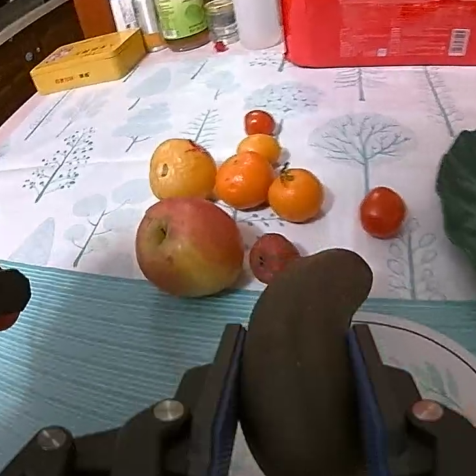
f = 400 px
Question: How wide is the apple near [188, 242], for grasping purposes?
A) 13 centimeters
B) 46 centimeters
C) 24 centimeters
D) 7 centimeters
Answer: D

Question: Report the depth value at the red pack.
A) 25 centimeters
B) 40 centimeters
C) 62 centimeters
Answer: B

